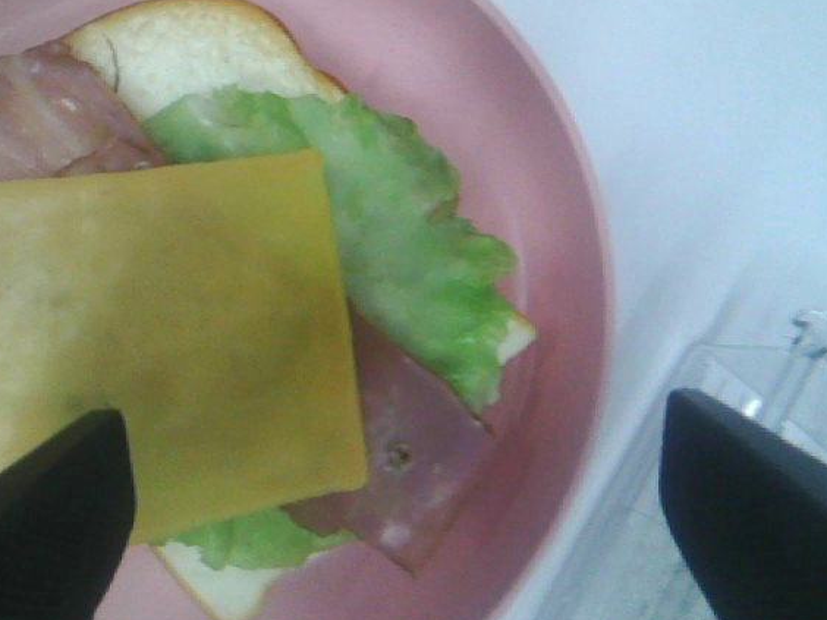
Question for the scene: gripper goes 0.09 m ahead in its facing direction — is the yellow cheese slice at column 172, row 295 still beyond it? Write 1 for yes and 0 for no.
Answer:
0
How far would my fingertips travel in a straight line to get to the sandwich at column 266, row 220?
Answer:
around 61 mm
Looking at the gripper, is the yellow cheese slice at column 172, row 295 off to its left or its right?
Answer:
left
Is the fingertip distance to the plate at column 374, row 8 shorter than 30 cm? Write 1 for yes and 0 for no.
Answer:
1
